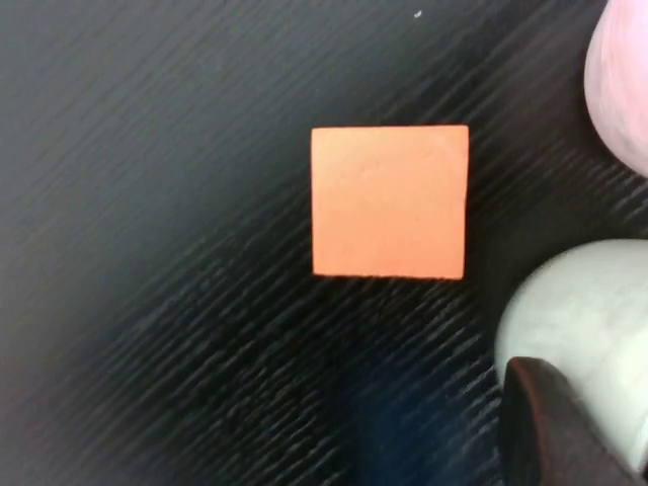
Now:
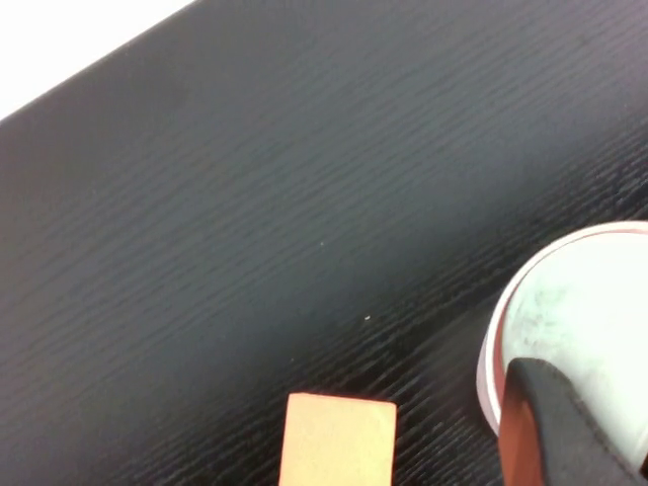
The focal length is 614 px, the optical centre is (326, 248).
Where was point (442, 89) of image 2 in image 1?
out of view
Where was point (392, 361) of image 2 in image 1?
[457, 76]
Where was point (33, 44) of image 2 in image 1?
out of view
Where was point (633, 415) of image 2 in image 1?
on the gripper
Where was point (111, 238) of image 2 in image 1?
out of view
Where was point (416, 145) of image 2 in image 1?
out of view
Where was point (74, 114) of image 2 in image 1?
out of view
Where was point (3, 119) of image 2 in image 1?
out of view
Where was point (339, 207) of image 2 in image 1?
out of view
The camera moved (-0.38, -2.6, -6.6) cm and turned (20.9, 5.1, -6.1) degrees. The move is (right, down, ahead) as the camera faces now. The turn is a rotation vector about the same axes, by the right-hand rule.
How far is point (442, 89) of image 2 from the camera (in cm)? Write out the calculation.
In image 1: out of view, so can't triangulate
Estimated depth ≈ 29.4 cm
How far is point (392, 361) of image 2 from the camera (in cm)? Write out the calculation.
In image 1: (457, 76)
Lens distortion: small
With the camera's turn undone = (457, 76) rotated by (-20.9, -5.1, 6.1) degrees = (402, 316)
Parallax in y = 316 − 361 = -45 px
Pixels from centre = 316 − 248 = 68 px
Depth = (focal length × move down − pixels from centre × move ahead) ÷ parallax = (614 × (-2.6) − 68 × (-6.6)) ÷ (-45) = (-1596.4 − (-448.8)) ÷ (-45) = -1147.6 ÷ (-45) = 25.5 cm
